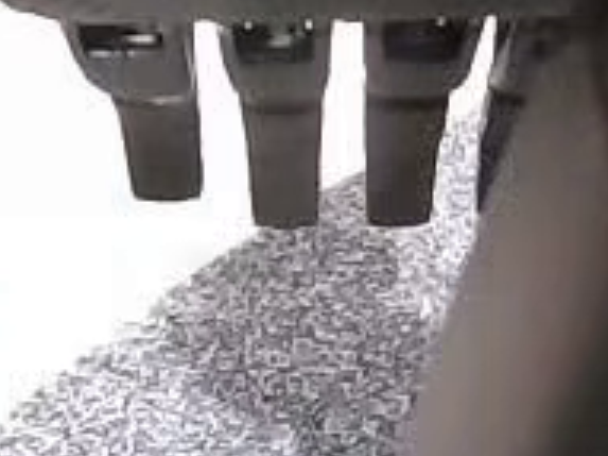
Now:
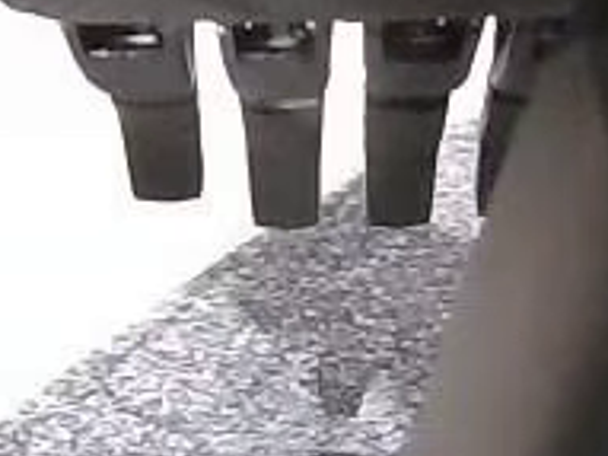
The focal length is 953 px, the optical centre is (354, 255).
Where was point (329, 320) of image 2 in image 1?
[291, 336]
